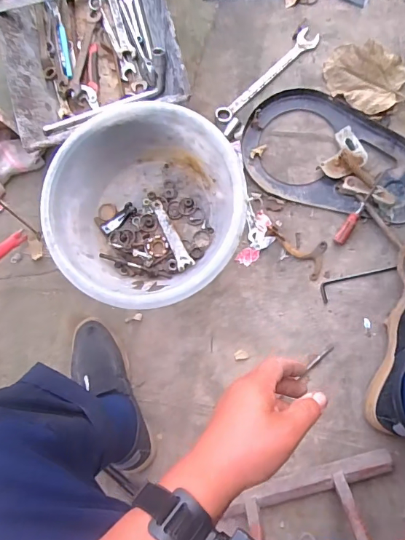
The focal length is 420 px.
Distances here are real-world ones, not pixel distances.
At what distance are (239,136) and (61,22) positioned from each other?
16.28 inches

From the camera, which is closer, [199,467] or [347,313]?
[199,467]

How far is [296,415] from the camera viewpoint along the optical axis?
361 millimetres

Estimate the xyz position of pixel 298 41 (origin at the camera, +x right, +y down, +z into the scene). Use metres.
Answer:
(0.178, -0.425, 0.787)

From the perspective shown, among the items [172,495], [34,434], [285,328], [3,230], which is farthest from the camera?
[3,230]

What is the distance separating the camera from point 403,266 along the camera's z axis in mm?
711

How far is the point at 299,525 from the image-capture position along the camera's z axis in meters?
0.70

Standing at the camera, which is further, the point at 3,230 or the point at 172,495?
the point at 3,230

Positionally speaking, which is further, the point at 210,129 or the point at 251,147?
the point at 251,147

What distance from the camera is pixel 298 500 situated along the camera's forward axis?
708 mm

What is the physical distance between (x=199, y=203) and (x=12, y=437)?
20.68 inches

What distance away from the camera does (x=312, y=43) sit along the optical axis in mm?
786

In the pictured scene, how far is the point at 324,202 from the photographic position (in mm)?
753

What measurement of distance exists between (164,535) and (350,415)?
50.9 centimetres

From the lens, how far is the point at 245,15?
80.9cm

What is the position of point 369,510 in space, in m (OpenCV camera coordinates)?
(0.274, 0.394, 0.694)

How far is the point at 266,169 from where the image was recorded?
77.5 cm

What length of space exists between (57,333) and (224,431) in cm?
52.4

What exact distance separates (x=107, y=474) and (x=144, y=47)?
0.77 m

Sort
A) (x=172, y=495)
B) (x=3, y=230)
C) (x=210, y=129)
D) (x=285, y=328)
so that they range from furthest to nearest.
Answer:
(x=3, y=230) > (x=285, y=328) > (x=210, y=129) > (x=172, y=495)

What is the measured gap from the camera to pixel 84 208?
30.12 inches

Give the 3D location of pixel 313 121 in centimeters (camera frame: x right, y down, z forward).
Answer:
(20.4, -27.2, 77.7)

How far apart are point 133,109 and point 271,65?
283 mm
